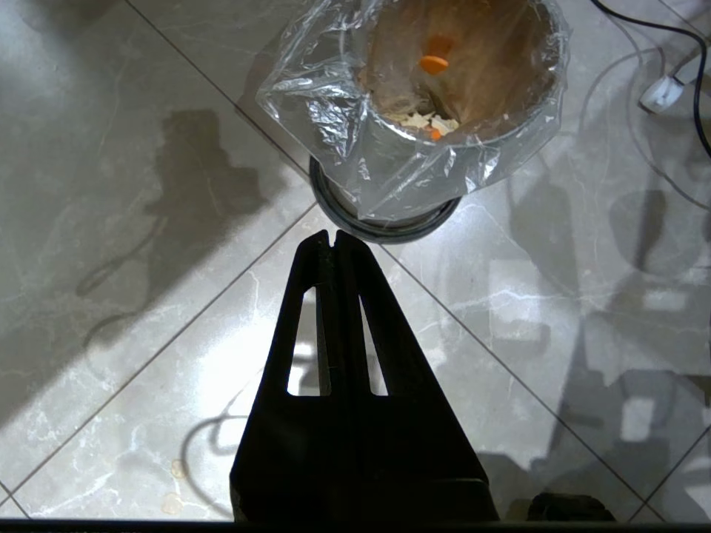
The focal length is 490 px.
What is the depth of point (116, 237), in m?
0.704
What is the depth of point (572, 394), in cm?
66.9
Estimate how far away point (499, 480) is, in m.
0.650
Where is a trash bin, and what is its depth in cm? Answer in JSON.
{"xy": [409, 170], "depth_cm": 40.3}
